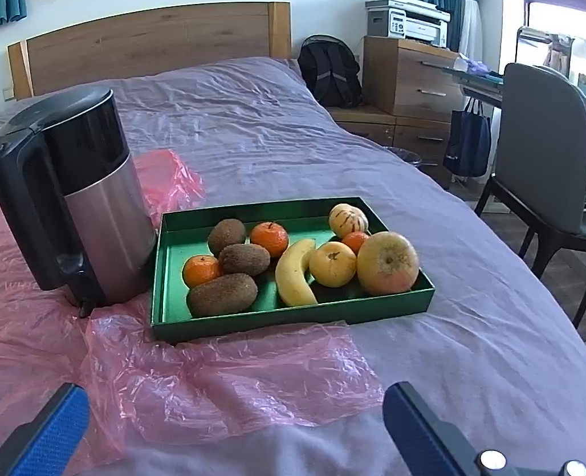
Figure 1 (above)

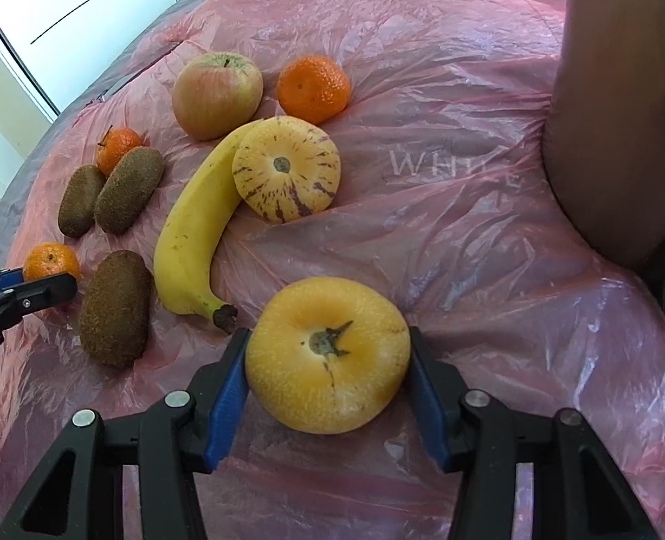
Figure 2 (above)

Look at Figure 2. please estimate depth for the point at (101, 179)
From where the picture was taken, the point at (101, 179) is about 24 cm away.
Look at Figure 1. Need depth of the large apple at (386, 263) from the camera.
From where the picture was taken, the large apple at (386, 263) is about 36 cm away.
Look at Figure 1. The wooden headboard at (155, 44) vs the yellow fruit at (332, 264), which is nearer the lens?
Looking at the wooden headboard at (155, 44) and the yellow fruit at (332, 264), the camera sits closer to the yellow fruit.
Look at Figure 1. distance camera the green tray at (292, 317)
Along the camera's viewing axis, the green tray at (292, 317) is 32 cm out.
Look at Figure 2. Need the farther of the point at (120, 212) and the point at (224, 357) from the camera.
Between the point at (120, 212) and the point at (224, 357), the more distant from the lens is the point at (120, 212).
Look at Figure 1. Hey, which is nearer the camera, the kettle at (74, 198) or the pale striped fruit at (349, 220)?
Comparing the kettle at (74, 198) with the pale striped fruit at (349, 220), the nearer to the camera is the kettle.
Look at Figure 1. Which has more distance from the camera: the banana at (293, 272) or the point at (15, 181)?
Of the point at (15, 181) and the banana at (293, 272), the more distant from the viewpoint is the banana at (293, 272).
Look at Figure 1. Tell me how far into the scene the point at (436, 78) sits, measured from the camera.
Seen from the camera, the point at (436, 78) lies at a depth of 163 cm.
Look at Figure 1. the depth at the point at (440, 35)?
Along the camera's viewing axis, the point at (440, 35) is 162 cm out.
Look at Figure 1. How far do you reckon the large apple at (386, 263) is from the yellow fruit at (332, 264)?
The direct distance between the large apple at (386, 263) and the yellow fruit at (332, 264) works out to 6 cm.
